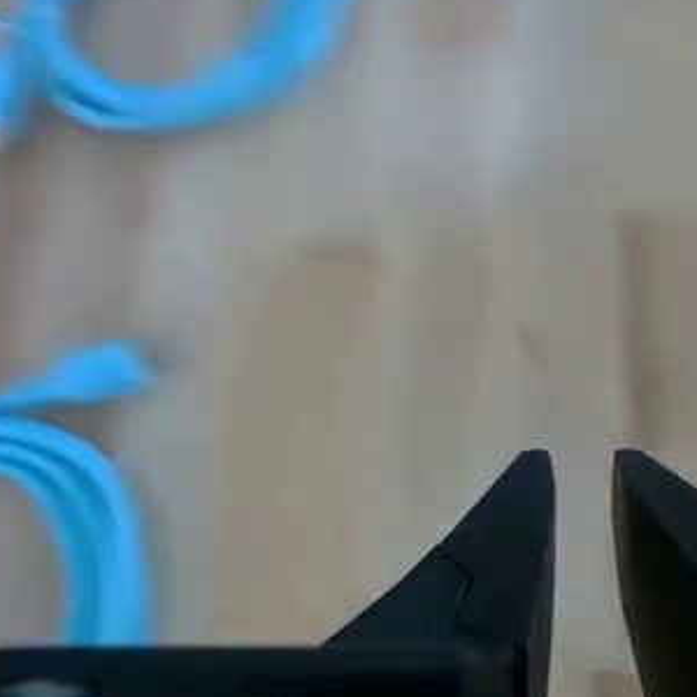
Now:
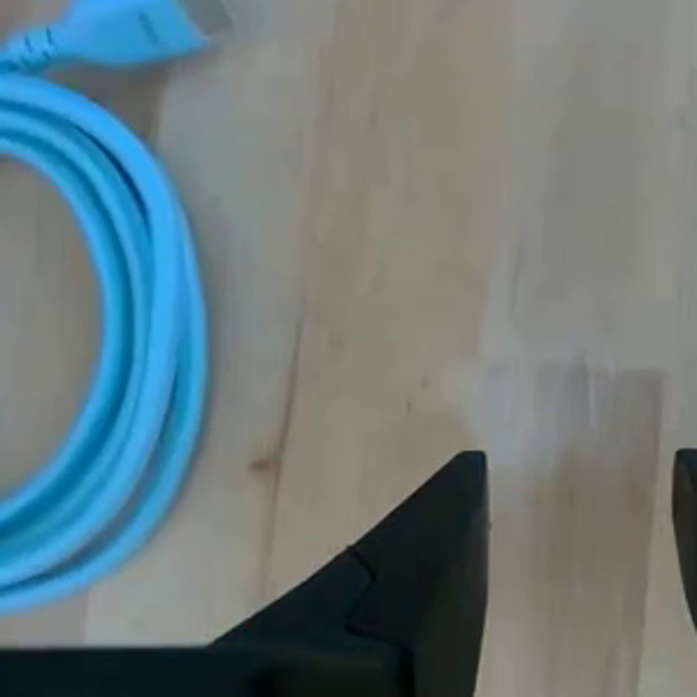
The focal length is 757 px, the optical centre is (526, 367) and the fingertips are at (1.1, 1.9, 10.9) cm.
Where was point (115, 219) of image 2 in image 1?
[79, 513]
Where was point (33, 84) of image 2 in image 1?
[19, 423]
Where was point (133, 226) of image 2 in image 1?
[94, 519]
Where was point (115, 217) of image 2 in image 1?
[79, 511]
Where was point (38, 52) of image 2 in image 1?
[26, 399]
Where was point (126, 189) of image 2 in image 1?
[89, 490]
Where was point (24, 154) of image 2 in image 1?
[8, 472]
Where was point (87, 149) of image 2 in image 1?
[59, 465]
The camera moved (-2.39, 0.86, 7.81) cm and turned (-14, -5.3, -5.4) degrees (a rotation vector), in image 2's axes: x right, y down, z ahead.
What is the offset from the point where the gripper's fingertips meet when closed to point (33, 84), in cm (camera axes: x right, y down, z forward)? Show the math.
Same point in image 1: (19, 423)
Lens distortion: small
Without the rotation = (19, 423) rotated by (14, 5.3, 5.4) degrees = (112, 195)
Parallax in y = 195 - 84 = 111 px
Pixels from centre = 195 - 367 = -172 px
Depth = (focal length * move down - pixels from centre * move ahead) / parallax = (757 * 0.86 - (-172) * 7.81) / 111 = (651.02 - (-1343.32)) / 111 = 1994.34 / 111 = 18.0 cm
Right of the camera ≈ -11.9 cm
Down from the camera ≈ -6.8 cm
Offset = (right, down, depth) - fingertips = (-11.9, -6.8, 18.0) - (1.1, 1.9, 10.9) = (-13.0, -8.7, 7.1) cm
If I closed now, would that point be between the fingertips? no
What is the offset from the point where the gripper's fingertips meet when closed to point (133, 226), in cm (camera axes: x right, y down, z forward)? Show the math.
Same point in image 1: (94, 519)
Lens distortion: small
Without the rotation = (94, 519) rotated by (14, 5.3, 5.4) degrees = (184, 294)
Parallax in y = 294 - 226 = 68 px
Pixels from centre = 294 - 367 = -73 px
Depth = (focal length * move down - pixels from centre * move ahead) / parallax = (757 * 0.86 - (-73) * 7.81) / 68 = (651.02 - (-570.13)) / 68 = 1221.15 / 68 = 18.0 cm
Right of the camera = (x - centre x) * depth / focal length = (133 - 526) * 18.0 / 757 = -9.3 cm
Down from the camera = (y - centre y) * depth / focal length = (226 - 367) * 18.0 / 757 = -3.4 cm
Offset = (right, down, depth) - fingertips = (-9.3, -3.4, 18.0) - (1.1, 1.9, 10.9) = (-10.4, -5.3, 7.1) cm
If I closed now, would that point be between the fingertips? no
